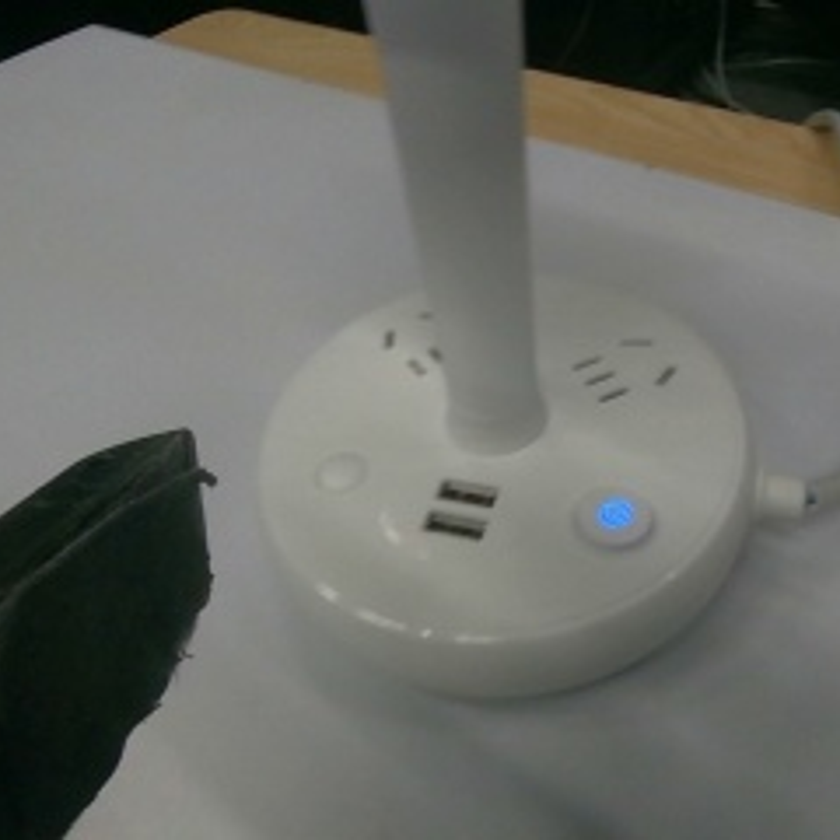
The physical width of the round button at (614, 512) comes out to 0.6 inches.
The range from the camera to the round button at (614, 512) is 6.3 inches.
